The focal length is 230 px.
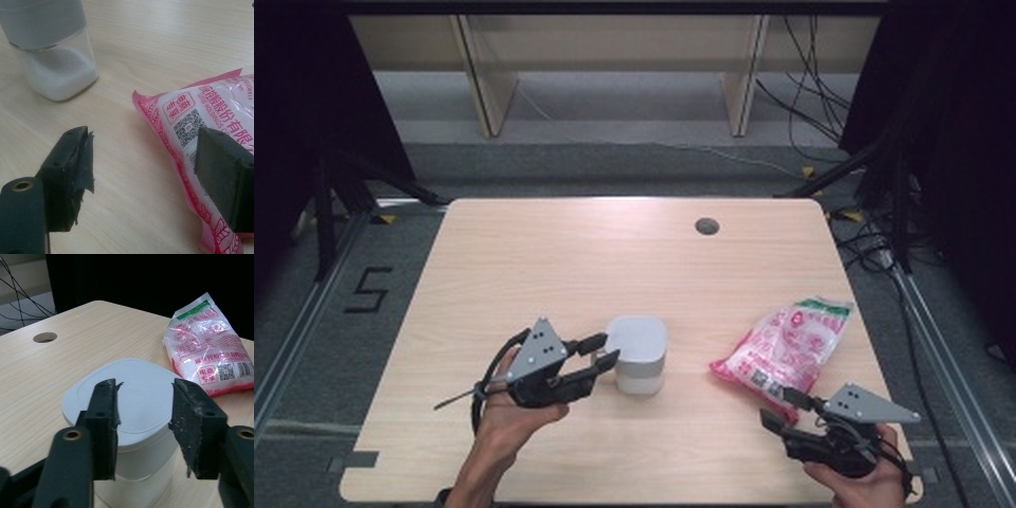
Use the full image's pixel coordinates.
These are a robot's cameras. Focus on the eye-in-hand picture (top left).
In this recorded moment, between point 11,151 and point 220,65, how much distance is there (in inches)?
10.01

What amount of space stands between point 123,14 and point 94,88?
0.232 m

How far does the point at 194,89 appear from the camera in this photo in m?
0.181

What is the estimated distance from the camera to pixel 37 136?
0.750ft

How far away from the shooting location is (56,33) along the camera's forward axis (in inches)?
8.23

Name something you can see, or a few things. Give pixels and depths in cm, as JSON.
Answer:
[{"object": "white-lidded jar", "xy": [51, 48], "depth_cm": 21.7}]

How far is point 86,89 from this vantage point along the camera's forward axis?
10.84 inches

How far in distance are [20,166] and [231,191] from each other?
0.184m

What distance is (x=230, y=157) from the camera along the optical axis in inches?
2.94

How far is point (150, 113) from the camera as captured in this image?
207mm

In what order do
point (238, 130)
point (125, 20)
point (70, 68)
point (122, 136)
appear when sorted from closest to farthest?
point (238, 130)
point (122, 136)
point (70, 68)
point (125, 20)

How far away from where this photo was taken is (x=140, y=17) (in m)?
0.414

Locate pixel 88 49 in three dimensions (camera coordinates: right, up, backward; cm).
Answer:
(-4.3, 8.6, -25.4)

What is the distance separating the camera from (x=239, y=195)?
0.070m

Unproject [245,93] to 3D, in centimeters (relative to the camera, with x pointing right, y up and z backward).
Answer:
(7.7, 2.2, -15.1)

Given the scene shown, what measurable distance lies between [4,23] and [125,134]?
0.154 m

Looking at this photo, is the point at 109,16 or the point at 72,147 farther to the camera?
the point at 109,16
